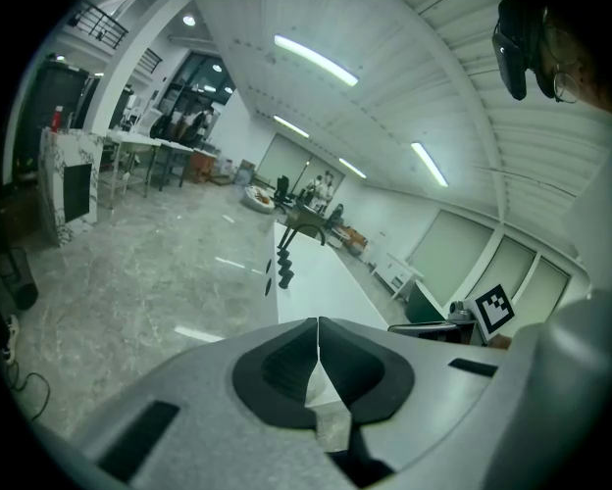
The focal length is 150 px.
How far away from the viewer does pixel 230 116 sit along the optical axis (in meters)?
4.222

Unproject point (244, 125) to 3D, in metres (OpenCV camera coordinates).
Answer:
(-2.352, -4.489, 4.522)

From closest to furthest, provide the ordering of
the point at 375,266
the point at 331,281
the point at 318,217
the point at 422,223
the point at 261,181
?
the point at 331,281 → the point at 318,217 → the point at 422,223 → the point at 375,266 → the point at 261,181

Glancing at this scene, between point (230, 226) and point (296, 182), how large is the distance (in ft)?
14.098

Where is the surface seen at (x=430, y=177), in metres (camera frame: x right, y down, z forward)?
(2.876, -1.584, 2.651)

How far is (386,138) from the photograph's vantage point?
98.39 inches

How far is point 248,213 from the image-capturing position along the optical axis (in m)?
3.076

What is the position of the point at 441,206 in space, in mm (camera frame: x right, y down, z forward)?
(3570, -1036, 2993)

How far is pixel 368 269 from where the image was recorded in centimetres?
412.1

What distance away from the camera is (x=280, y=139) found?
4.980 meters

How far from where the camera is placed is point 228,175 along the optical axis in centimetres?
495.0

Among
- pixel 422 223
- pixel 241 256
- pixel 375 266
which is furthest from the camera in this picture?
pixel 375 266

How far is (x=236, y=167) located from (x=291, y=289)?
5.677 m

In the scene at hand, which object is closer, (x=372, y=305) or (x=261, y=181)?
(x=372, y=305)

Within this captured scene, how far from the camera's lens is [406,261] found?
348.5cm

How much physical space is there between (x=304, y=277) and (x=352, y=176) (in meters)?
5.519

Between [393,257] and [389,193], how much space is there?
2.675 metres

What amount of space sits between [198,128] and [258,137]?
217.0 cm

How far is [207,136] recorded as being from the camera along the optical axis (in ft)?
14.192

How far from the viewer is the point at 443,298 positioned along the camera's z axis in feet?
7.775

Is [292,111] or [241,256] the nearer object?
[241,256]

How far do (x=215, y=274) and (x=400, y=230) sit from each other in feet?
14.998
